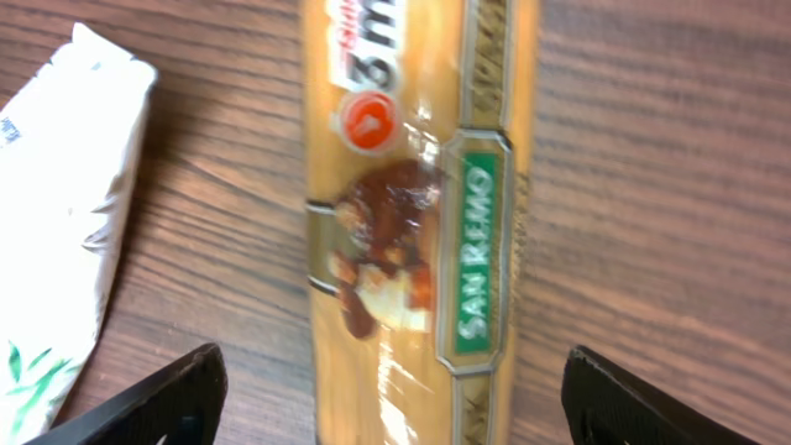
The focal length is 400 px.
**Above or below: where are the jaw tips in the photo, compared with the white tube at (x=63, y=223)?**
Below.

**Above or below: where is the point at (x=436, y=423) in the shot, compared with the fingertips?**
Below.

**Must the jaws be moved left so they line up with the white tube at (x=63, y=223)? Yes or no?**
Yes.

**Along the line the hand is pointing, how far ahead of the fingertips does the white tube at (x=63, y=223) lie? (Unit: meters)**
0.047

